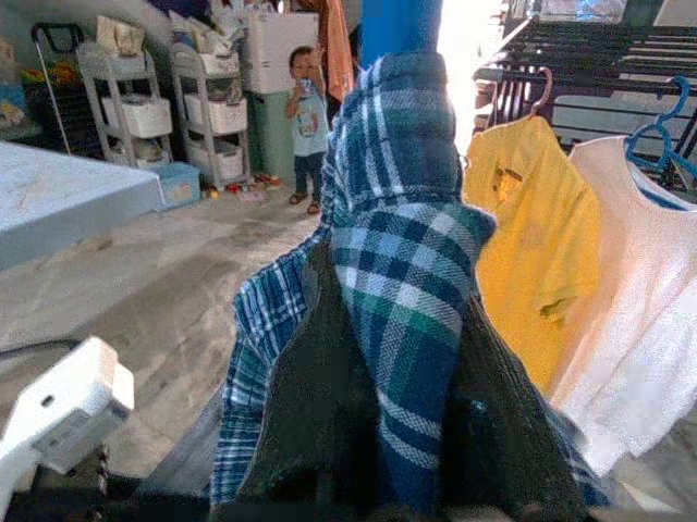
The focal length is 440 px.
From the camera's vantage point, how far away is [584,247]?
0.676 meters

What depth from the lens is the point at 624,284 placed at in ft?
2.209

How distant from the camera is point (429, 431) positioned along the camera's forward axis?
0.057 meters

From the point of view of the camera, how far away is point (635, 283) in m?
0.663

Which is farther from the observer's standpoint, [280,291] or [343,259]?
[280,291]

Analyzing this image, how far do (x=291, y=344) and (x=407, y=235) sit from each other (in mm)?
23

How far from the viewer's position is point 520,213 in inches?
31.03

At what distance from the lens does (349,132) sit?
0.083 meters

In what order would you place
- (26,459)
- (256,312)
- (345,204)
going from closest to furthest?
(345,204) → (256,312) → (26,459)

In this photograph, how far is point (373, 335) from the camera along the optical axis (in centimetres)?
6.1

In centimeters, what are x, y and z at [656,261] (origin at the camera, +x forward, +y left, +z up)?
(64.7, -44.7, -0.7)

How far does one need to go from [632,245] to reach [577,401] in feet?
0.890

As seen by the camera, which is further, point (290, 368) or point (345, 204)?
point (345, 204)

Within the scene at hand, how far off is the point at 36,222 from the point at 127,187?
128 mm

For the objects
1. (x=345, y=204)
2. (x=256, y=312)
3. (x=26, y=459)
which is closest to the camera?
(x=345, y=204)

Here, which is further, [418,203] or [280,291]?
[280,291]

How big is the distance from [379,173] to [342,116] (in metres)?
0.020

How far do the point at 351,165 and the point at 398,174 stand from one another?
0.012m

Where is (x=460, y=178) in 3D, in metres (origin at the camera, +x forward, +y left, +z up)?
(0.074, -0.018, 0.013)

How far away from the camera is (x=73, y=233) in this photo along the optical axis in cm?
55.2

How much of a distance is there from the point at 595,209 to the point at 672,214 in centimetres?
10.6

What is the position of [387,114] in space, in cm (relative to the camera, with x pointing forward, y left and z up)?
(7.6, -0.6, 2.4)

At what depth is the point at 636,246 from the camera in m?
0.674
